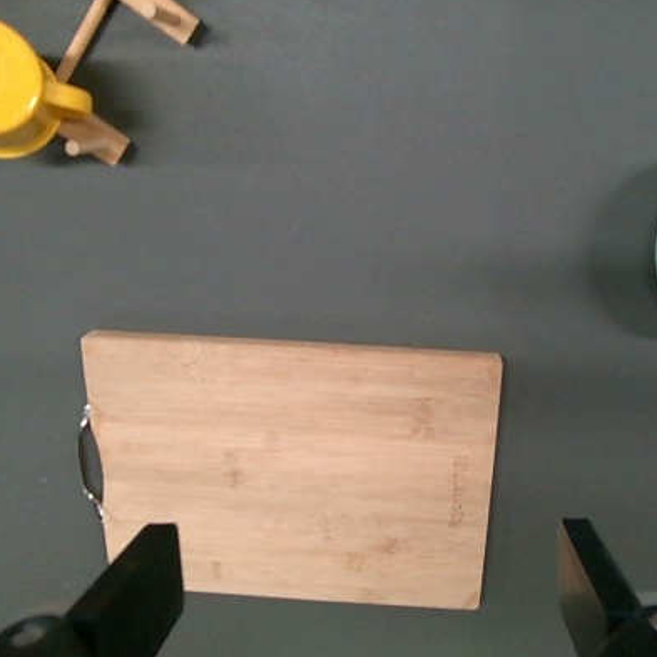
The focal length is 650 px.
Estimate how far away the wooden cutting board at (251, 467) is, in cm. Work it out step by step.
Physical size: about 32.3 cm
Opposite edges: (102, 458), (491, 482)
Size in the image = sqrt((491 - 102)^2 + (482 - 458)^2) = 390 px
Depth = focal length * physical size / size in the image = 650 * 32.3 / 390 = 53.8 cm
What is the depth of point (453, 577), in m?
0.559
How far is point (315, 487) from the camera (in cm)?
53.6
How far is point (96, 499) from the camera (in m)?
0.558
